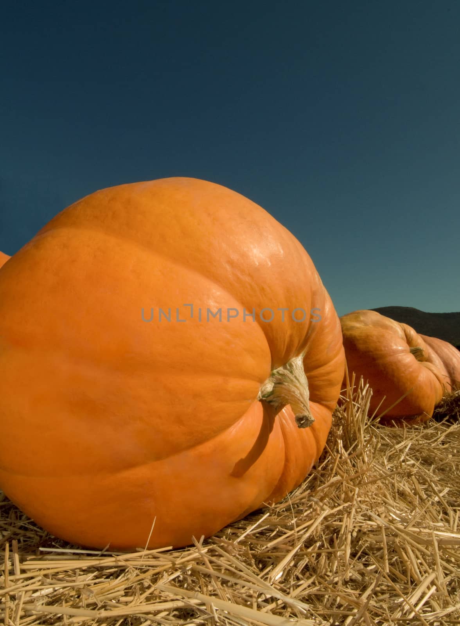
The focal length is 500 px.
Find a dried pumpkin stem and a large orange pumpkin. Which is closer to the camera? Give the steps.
Dried pumpkin stem: at (289, 391), depth ≈ 82.6 cm
Large orange pumpkin: at (393, 367), depth ≈ 164.1 cm
Comparison: 82.6 < 164.1
Closer to the camera: dried pumpkin stem
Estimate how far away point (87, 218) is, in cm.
82.4
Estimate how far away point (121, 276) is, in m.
0.745
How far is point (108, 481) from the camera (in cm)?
72.2
